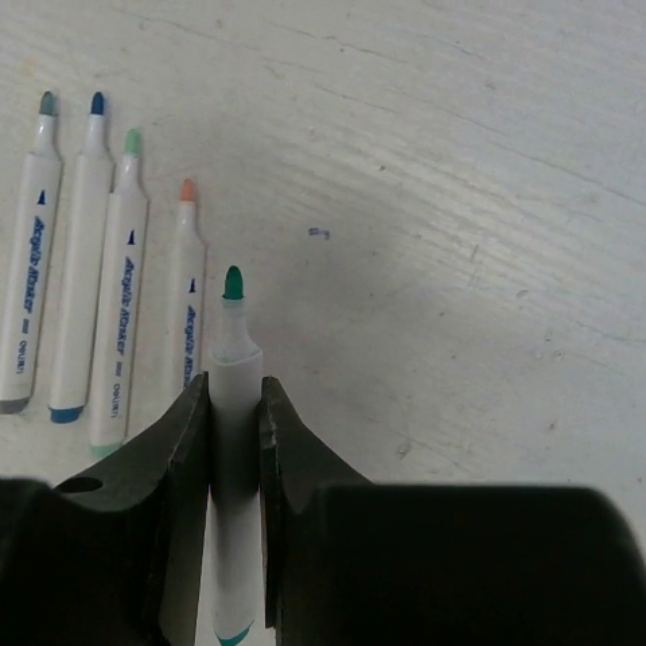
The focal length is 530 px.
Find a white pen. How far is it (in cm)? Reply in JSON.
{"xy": [42, 164], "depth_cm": 17.1}
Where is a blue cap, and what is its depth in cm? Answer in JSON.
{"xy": [61, 416], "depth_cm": 18.5}
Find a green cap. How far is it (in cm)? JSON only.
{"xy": [234, 290], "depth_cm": 14.0}
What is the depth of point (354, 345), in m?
0.17
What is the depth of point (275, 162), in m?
0.17
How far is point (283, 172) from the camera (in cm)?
16.7
